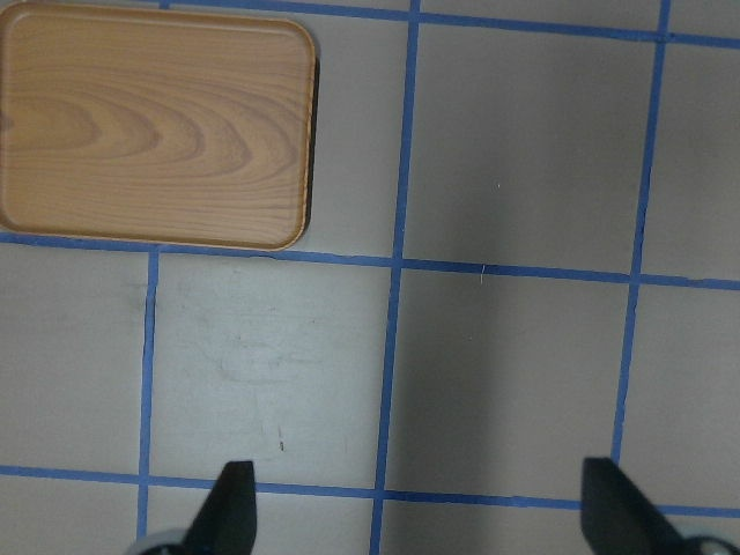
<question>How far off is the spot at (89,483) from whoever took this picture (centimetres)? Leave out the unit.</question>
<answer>54.8</answer>
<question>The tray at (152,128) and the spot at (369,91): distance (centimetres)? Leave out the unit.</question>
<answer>21.6</answer>
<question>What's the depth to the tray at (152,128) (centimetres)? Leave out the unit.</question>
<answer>52.3</answer>
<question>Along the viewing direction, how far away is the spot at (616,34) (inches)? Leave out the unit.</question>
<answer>20.7</answer>
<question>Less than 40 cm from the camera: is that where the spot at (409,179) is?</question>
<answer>Nope</answer>
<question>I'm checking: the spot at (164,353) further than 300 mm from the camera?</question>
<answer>Yep</answer>
